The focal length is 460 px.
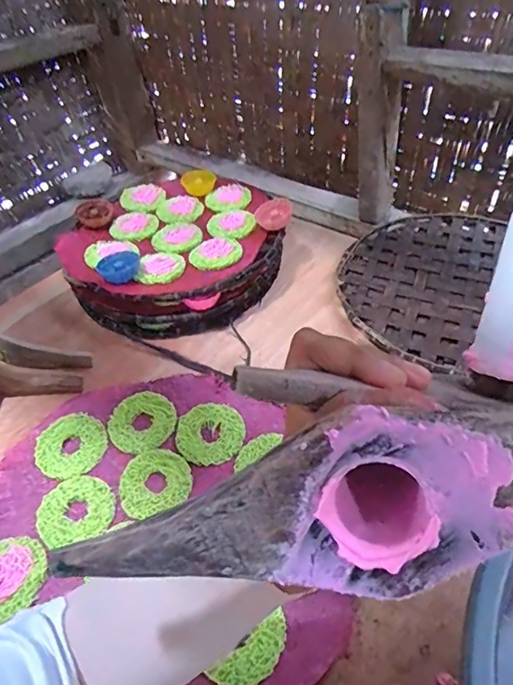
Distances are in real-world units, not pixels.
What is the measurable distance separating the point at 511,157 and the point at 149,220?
0.624 metres

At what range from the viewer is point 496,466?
15.3 centimetres

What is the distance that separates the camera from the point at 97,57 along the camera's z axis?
44.65 inches

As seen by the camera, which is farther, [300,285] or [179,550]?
[300,285]

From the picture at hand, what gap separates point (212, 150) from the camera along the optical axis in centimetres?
118.9

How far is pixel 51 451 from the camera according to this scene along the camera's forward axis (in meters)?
0.552

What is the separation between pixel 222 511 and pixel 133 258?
0.570 metres

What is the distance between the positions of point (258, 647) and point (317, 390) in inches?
12.77

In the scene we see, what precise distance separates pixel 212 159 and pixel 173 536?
1120 mm

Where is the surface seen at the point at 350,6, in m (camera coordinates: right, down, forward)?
(0.166, -0.594, 0.821)

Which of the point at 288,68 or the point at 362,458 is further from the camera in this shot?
the point at 288,68

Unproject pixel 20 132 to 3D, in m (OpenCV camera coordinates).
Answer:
(-0.577, -0.513, 1.134)

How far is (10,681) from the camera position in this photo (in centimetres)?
24.9

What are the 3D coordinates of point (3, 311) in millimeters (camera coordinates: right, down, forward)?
(-424, -52, 778)

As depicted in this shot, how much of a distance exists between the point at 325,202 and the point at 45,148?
0.756 m

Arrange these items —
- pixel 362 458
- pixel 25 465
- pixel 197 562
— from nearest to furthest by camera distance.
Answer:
pixel 362 458 < pixel 197 562 < pixel 25 465

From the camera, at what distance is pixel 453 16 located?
2.451ft

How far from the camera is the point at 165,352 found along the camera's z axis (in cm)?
66.0

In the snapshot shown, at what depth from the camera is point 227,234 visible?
0.756 meters

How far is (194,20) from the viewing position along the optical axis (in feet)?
3.268

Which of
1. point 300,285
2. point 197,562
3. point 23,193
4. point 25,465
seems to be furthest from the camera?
point 23,193

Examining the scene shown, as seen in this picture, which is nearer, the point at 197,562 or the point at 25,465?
the point at 197,562

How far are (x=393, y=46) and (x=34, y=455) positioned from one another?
76.7 centimetres
